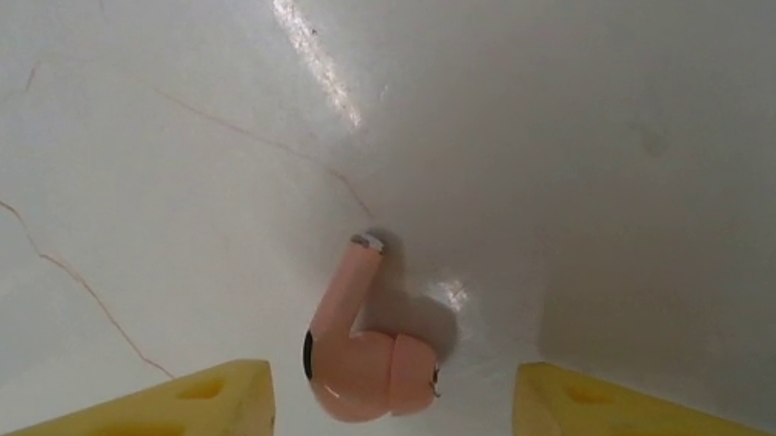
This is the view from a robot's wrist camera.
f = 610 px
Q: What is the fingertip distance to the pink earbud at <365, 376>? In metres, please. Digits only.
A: 0.008
